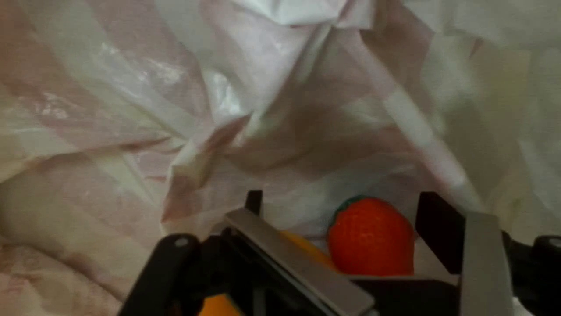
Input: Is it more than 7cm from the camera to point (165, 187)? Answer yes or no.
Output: yes
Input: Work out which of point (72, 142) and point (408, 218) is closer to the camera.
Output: point (72, 142)
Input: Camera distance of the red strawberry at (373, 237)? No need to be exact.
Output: 15cm
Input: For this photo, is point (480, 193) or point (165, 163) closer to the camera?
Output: point (165, 163)
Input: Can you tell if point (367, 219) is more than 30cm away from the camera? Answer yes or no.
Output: no
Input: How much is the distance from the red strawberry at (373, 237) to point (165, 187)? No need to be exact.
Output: 11cm
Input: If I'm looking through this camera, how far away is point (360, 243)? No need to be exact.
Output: 15cm
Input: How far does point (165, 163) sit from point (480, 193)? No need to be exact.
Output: 19cm
